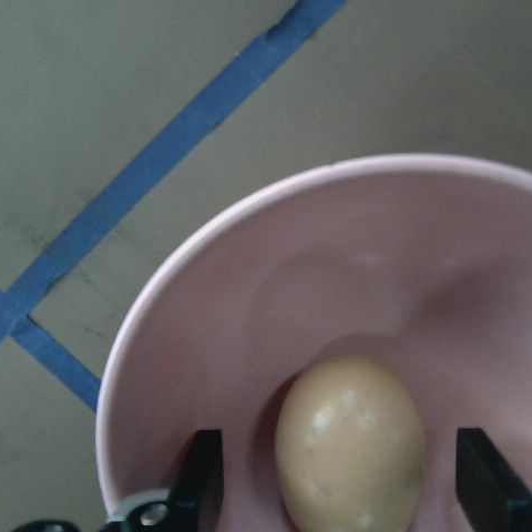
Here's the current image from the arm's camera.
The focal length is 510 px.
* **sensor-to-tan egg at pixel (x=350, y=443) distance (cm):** 13
